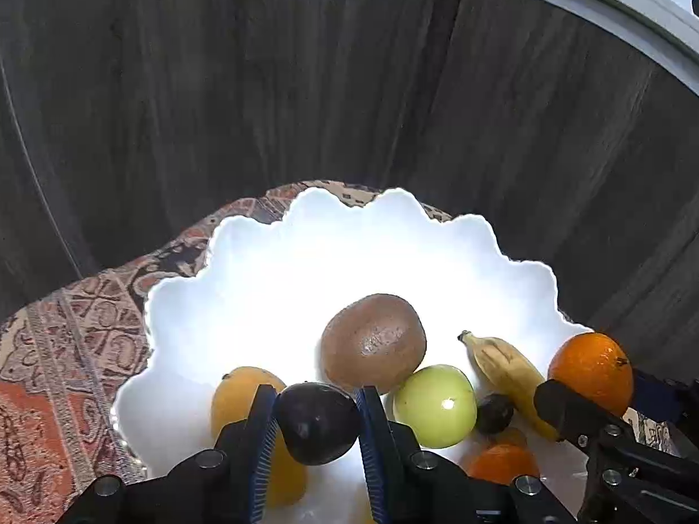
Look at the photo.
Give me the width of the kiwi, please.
6.2 centimeters
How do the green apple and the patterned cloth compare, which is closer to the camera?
The green apple
